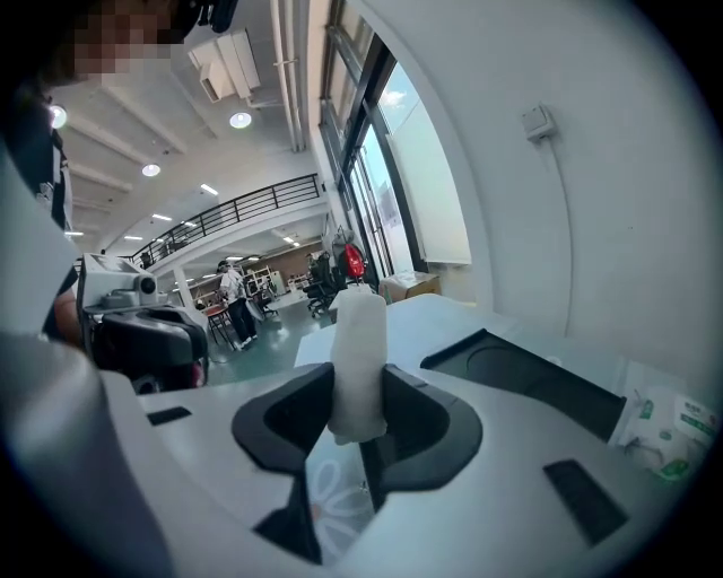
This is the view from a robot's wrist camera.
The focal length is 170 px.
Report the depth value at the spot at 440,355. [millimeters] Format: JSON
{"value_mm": 251}

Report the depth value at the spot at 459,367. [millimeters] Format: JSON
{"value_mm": 220}

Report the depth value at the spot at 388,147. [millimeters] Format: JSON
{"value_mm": 1441}

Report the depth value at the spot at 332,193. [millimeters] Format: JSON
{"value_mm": 3974}

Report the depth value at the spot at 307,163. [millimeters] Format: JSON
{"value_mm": 4332}

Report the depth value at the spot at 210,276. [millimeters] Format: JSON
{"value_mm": 4672}

